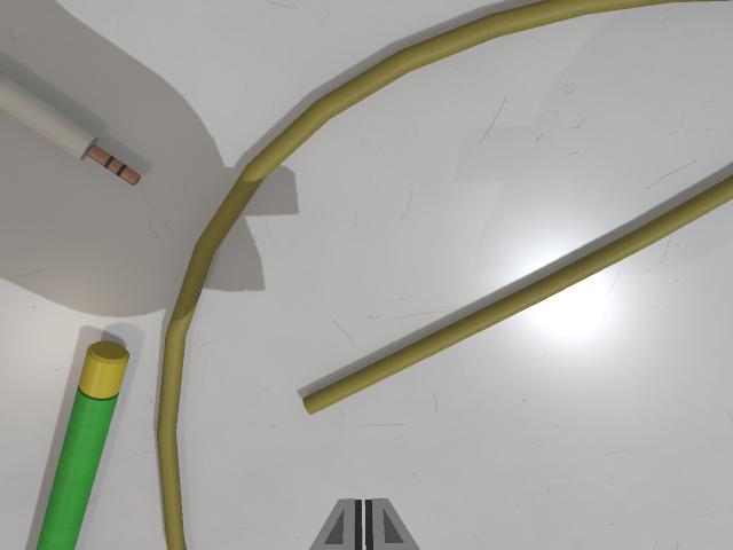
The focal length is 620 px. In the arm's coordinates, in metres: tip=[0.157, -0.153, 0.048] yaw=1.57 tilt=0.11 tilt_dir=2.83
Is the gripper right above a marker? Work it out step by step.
Marker: at (83, 445)
Spot straight below the gripper: (354, 360)
Error right in the image: about -0.081 m
Error up in the image: about -0.019 m
Image right, in the arm's axes = (cos(yaw), sin(yaw)) = (cos(1.57), sin(1.57)) = (0.001, 1.000)
Image up, in the arm's axes = (-sin(yaw), cos(yaw)) = (-1.000, 0.001)
Move = error right * image right + error up * image up = -0.081 * (0.001, 1.000) + (-0.019) * (-1.000, 0.001) = (0.019, -0.081) m
New position = tip + move = (0.157, -0.153) + (0.019, -0.081) = (0.176, -0.234) m
Length of the move = sqrt(0.019^2 + (-0.081)^2) = 0.083 m
Lined up (within 0.02 m)? 0.083 >= 0.02, so no
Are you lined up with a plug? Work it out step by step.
Plug: at (58, 127)
Spot straight below the gripper: (354, 360)
Error right in the image: about -0.072 m
Error up in the image: about 0.072 m
Image right, in the arm's axes = (cos(yaw), sin(yaw)) = (cos(1.57), sin(1.57)) = (0.001, 1.000)
Image up, in the arm's axes = (-sin(yaw), cos(yaw)) = (-1.000, 0.001)
Move = error right * image right + error up * image up = -0.072 * (0.001, 1.000) + 0.072 * (-1.000, 0.001) = (-0.072, -0.072) m
New position = tip + move = (0.157, -0.153) + (-0.072, -0.072) = (0.085, -0.225) m
Length of the move = sqrt((-0.072)^2 + (-0.072)^2) = 0.102 m
Lined up (within 0.02 m)? 0.102 >= 0.02, so no
